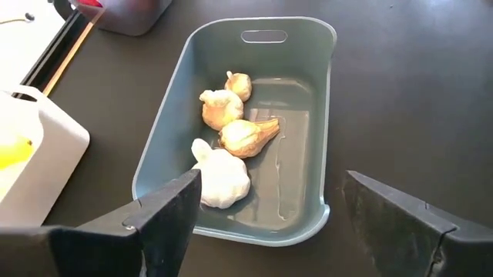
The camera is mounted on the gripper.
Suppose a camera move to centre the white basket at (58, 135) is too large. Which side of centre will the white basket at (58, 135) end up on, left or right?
right
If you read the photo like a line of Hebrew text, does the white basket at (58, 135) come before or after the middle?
after
